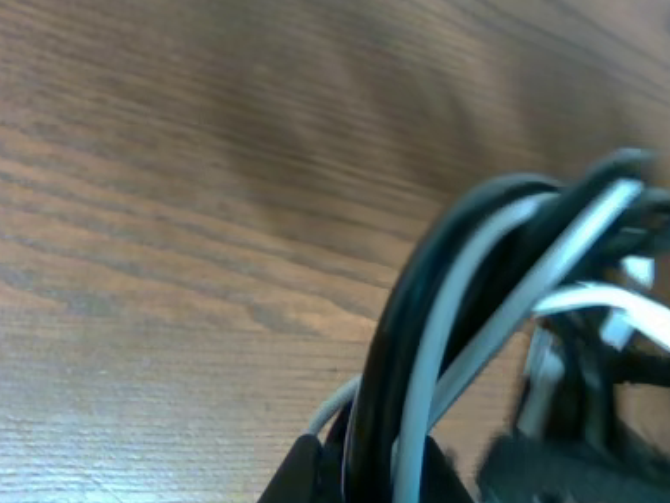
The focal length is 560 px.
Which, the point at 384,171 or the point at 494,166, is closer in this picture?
the point at 384,171

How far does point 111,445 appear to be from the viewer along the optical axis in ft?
0.814

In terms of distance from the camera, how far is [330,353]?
0.289m

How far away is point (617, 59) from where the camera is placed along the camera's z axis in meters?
0.388

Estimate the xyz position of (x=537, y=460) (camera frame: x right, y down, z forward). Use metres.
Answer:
(0.043, 0.045, 0.115)

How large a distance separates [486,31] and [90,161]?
241mm

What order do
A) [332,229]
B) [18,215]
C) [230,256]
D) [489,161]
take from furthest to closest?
[489,161]
[332,229]
[230,256]
[18,215]

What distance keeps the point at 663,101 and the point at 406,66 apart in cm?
21.9

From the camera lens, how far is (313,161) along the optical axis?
296mm

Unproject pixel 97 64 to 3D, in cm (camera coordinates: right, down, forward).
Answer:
(-10.6, -8.4, 26.1)

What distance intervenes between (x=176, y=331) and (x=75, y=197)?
0.073m

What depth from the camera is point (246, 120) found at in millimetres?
284

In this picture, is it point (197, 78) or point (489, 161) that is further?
point (489, 161)

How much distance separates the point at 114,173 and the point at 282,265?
0.087m

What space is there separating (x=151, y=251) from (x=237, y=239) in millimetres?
40

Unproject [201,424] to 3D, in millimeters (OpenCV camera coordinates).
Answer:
(-62, 81, 263)

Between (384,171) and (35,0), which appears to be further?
(384,171)

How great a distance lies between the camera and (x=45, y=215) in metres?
0.247

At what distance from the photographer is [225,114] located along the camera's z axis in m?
0.281

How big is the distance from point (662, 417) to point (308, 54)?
33.8cm

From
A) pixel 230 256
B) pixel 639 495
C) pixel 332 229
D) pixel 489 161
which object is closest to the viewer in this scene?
pixel 639 495

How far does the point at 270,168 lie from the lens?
0.286 metres

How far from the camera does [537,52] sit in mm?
361
